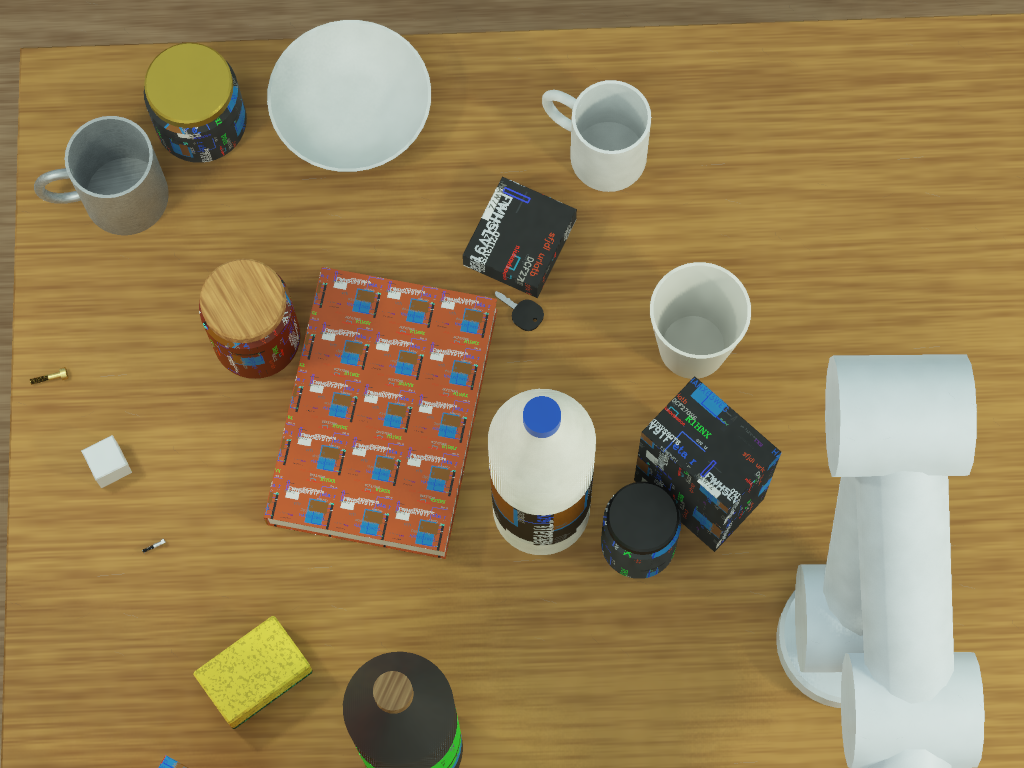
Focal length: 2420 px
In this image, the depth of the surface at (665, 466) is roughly 2.07 metres.
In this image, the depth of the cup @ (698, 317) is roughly 2.23 metres.
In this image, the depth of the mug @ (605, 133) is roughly 2.29 metres.
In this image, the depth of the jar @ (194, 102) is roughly 2.20 metres.
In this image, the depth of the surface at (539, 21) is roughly 3.20 metres.
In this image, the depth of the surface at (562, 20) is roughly 3.20 metres.
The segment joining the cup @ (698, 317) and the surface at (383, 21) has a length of 1.11 metres.
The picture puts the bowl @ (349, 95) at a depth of 2.30 metres.
